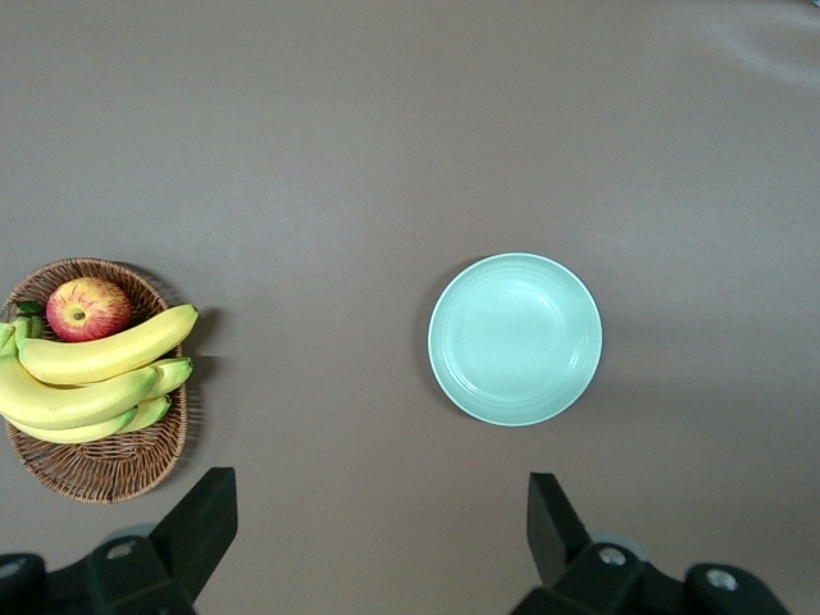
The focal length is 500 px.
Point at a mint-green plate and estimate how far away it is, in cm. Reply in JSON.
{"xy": [514, 338], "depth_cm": 58.6}
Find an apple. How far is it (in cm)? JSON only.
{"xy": [90, 308], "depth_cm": 51.0}
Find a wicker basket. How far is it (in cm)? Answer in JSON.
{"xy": [109, 470], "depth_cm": 58.3}
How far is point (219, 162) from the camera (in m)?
0.57
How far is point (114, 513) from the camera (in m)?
0.60
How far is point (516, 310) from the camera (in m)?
0.58
